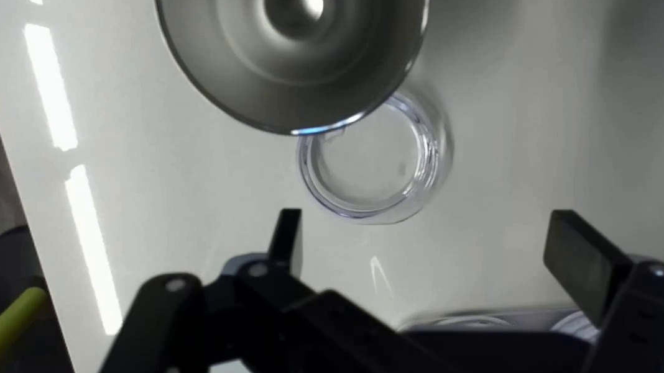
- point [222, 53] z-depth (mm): 180
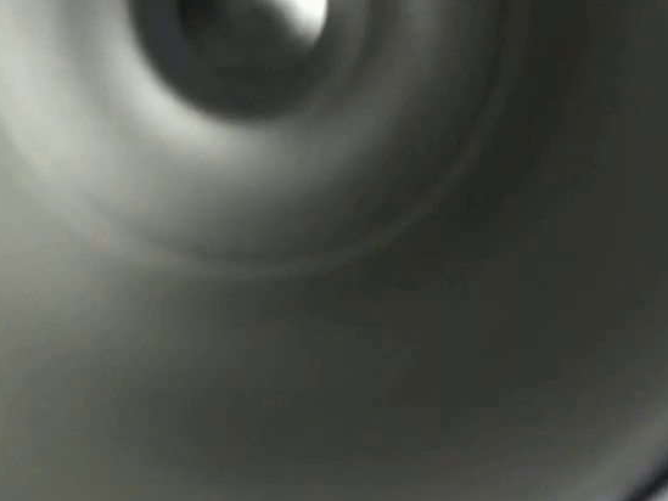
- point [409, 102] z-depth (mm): 126
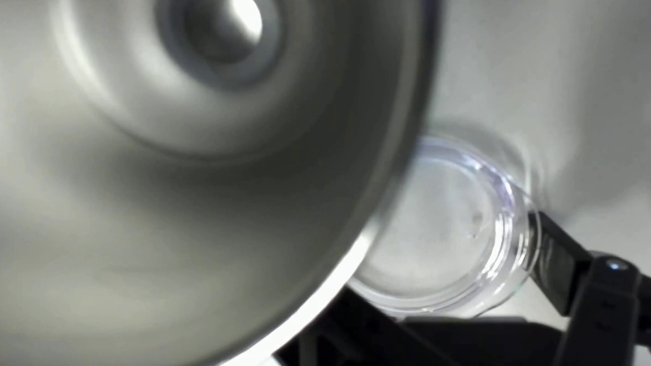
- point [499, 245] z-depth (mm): 159
